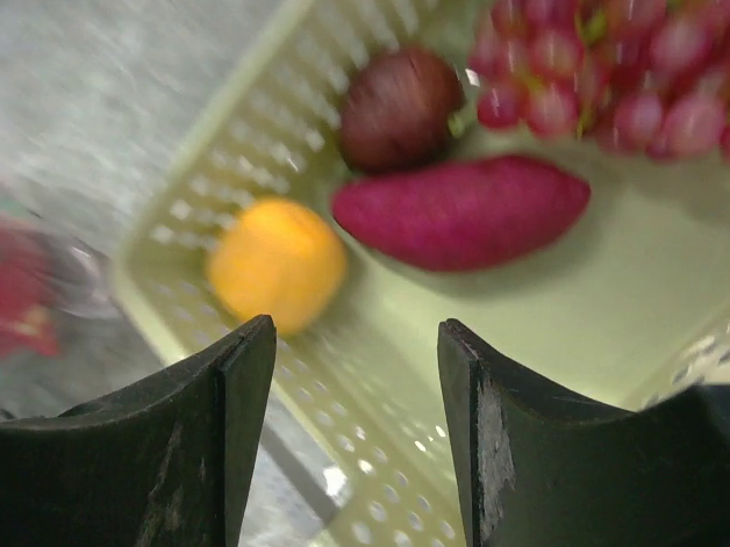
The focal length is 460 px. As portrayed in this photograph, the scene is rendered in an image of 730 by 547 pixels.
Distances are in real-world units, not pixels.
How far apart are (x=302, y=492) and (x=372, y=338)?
0.267 ft

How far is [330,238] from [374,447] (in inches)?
4.02

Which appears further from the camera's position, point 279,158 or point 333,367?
point 333,367

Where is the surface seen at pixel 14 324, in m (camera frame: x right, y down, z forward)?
(-0.206, 0.030, 0.270)

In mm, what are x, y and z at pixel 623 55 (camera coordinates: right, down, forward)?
(93, -78, 160)

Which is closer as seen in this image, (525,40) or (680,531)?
(680,531)

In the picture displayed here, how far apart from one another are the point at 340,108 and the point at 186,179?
8.3cm

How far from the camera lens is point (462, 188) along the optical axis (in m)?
0.18

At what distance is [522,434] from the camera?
67 mm

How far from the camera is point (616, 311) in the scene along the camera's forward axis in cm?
20.3

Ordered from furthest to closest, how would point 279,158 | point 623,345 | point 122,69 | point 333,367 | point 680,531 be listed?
point 122,69
point 333,367
point 279,158
point 623,345
point 680,531

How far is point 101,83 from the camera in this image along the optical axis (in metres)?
0.32

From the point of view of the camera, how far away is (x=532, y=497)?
0.209ft

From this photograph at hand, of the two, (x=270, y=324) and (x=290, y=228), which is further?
(x=290, y=228)

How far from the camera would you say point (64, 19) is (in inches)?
13.24

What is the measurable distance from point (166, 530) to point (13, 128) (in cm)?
39.8

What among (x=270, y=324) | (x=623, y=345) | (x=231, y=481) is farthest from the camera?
(x=623, y=345)

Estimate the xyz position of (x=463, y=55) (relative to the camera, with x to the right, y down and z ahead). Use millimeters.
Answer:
(50, -111, 229)

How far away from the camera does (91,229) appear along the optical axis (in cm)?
32.1

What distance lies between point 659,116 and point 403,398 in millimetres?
168

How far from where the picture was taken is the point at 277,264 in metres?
0.20

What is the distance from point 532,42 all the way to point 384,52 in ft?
0.22

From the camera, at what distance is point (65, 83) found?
1.097ft
